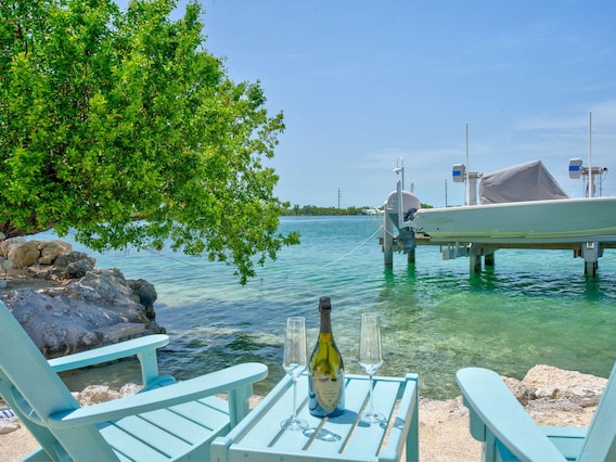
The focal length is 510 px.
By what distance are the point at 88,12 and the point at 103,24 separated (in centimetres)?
24

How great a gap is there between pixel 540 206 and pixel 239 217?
21.8ft

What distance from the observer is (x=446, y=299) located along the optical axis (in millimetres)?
11913

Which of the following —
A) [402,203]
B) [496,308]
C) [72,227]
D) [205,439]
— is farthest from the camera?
[402,203]

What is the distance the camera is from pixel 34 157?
6.05 m

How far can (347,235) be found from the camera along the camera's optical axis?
54.9m

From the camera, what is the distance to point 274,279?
17.2 metres

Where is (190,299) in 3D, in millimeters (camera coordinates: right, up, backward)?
(-2927, -1715, -12790)

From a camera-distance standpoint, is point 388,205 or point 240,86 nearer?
point 240,86

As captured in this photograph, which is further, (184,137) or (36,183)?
(184,137)

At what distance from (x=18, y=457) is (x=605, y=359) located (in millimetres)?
6612

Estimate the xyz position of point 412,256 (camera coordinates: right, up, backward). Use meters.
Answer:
(3.76, -0.91, -18.22)

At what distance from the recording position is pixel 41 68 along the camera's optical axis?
22.3ft

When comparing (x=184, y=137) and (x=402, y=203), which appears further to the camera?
(x=402, y=203)

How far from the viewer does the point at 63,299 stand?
7725 mm

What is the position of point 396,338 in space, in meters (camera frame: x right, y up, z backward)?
(1.37, -1.68, -7.89)

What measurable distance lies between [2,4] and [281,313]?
6.91 metres

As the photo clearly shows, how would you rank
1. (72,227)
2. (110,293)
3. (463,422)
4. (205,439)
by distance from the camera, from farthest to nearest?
(110,293) → (72,227) → (463,422) → (205,439)

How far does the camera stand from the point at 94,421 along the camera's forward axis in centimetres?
170

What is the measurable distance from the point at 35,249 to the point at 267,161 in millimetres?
7582

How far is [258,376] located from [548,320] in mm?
8655

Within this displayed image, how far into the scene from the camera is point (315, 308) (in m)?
10.9

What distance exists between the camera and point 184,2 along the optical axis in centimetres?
881
